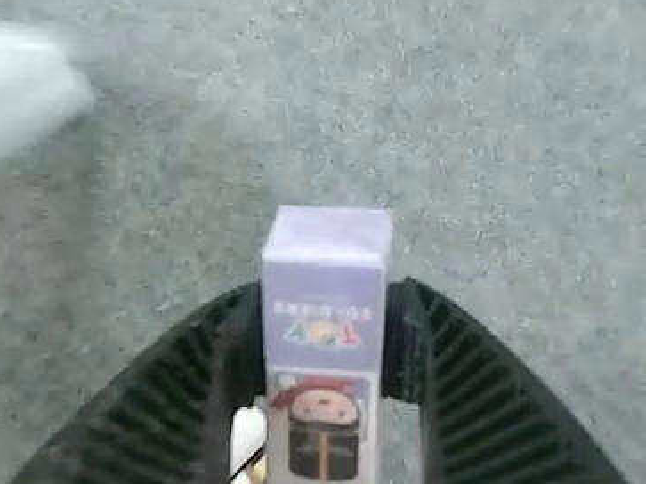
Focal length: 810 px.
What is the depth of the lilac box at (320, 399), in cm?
12.8
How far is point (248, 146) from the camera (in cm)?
30.6
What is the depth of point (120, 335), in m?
0.285
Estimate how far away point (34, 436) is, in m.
0.274
